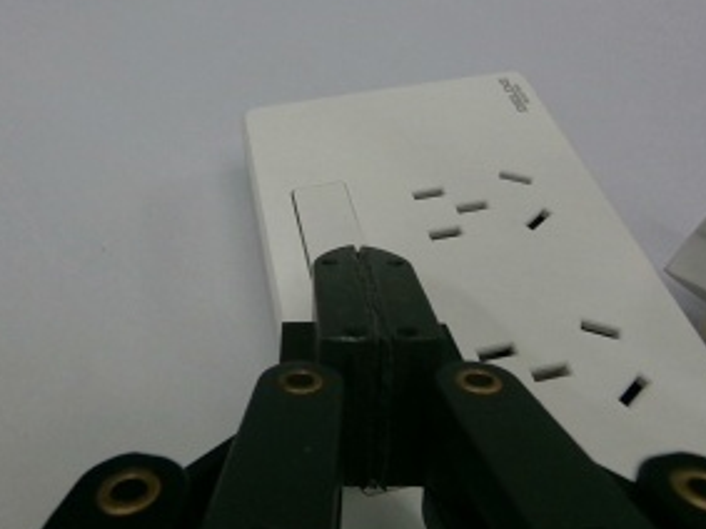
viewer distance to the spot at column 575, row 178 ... 141mm
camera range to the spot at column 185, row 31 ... 214mm
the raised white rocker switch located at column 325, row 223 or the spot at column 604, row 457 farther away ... The raised white rocker switch located at column 325, row 223
